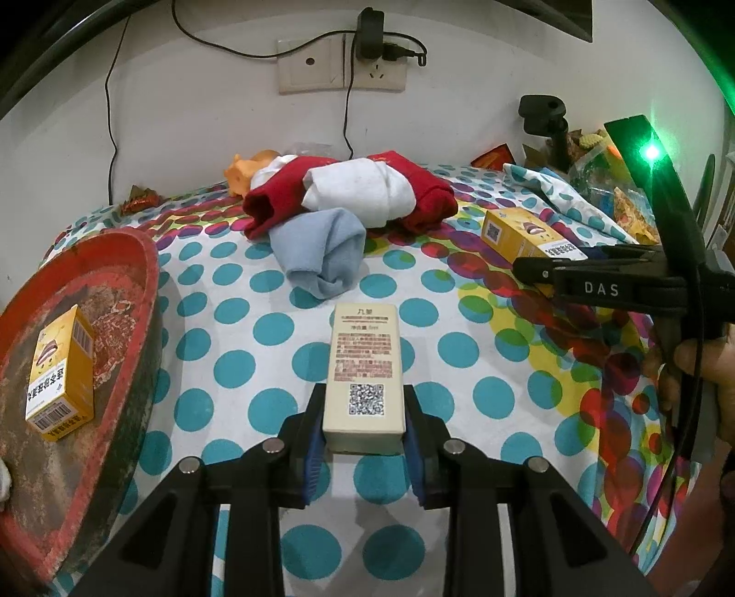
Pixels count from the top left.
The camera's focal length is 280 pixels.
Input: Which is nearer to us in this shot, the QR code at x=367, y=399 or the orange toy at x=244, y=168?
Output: The QR code
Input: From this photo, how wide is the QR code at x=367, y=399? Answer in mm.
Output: 12 mm
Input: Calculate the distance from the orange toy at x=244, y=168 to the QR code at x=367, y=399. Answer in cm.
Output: 28 cm
